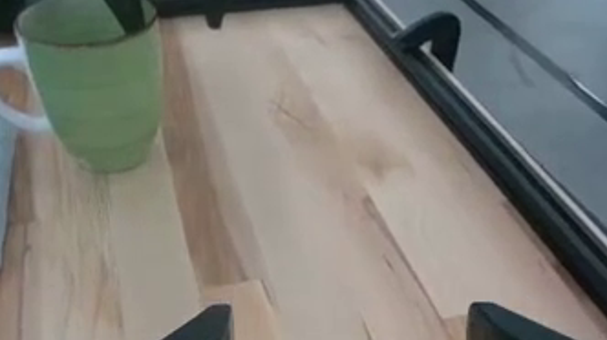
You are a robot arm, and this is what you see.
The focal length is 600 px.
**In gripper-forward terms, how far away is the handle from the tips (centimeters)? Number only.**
29.4

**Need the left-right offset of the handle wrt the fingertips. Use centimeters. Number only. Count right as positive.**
-19.5

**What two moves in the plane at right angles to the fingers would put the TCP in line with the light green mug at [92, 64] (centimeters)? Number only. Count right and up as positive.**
[-13.2, +2.0]

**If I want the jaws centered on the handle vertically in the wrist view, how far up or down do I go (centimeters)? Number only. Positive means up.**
+2.2

